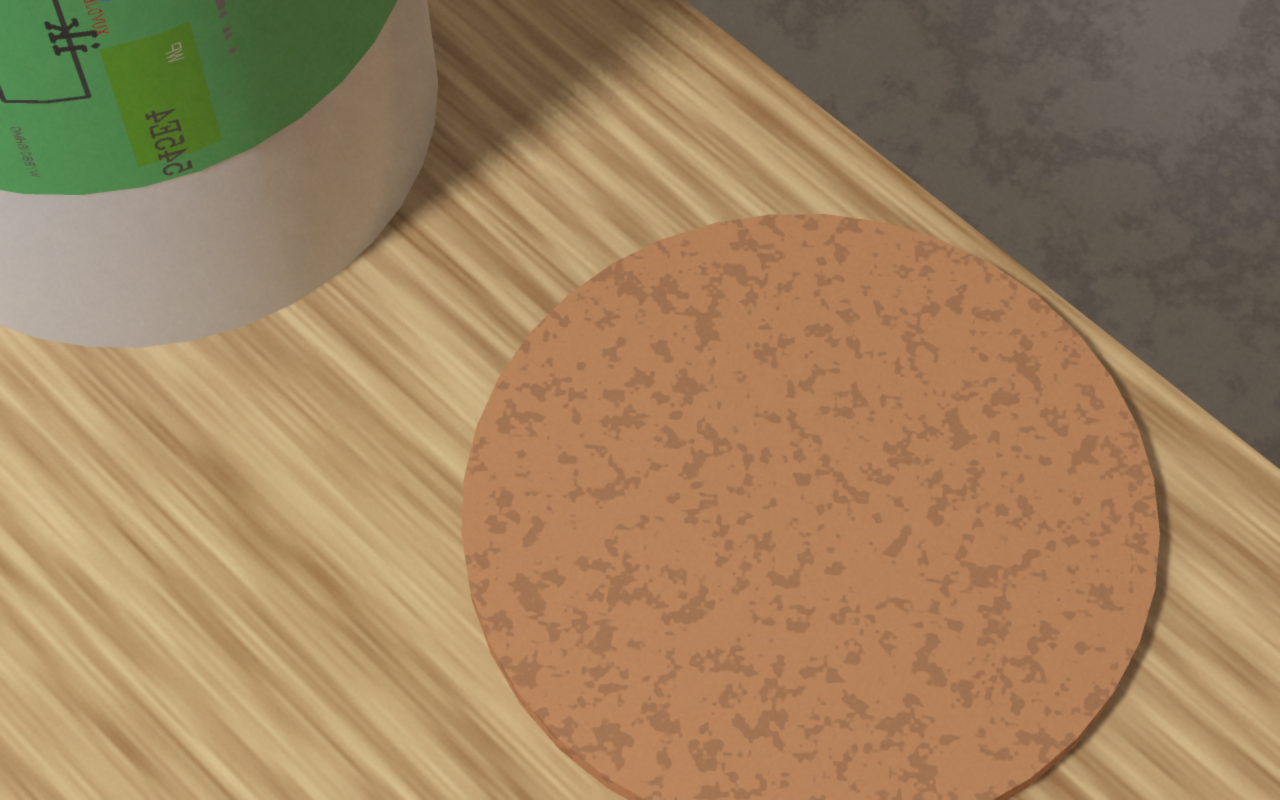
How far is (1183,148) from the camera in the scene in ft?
4.892

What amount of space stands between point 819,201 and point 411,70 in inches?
2.51

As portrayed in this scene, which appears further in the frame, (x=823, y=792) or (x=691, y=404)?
(x=691, y=404)

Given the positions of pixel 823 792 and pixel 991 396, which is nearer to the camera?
pixel 823 792

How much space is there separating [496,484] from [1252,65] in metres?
1.272

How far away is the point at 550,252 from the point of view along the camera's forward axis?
35.7 centimetres

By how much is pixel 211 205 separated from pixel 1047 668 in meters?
0.127

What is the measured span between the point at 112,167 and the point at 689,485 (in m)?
0.088

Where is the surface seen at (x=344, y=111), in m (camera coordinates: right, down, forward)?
(-0.040, -0.039, 0.328)

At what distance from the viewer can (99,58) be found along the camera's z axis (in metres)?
0.291

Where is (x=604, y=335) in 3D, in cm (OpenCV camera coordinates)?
(-0.5, -0.9, 34.6)

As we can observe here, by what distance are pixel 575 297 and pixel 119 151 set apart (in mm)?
72

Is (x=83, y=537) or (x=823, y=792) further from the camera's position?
(x=83, y=537)

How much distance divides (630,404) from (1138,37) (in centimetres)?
125.4

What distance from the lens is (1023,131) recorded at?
58.97 inches

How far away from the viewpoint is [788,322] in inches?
13.64

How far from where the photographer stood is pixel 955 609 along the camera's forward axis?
32.5cm

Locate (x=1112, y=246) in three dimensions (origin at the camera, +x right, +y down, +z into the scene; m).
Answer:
(0.284, -0.092, 1.458)

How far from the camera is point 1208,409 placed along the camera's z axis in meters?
1.404

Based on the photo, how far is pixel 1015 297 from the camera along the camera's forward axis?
34.8 cm

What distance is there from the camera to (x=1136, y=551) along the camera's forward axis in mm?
329
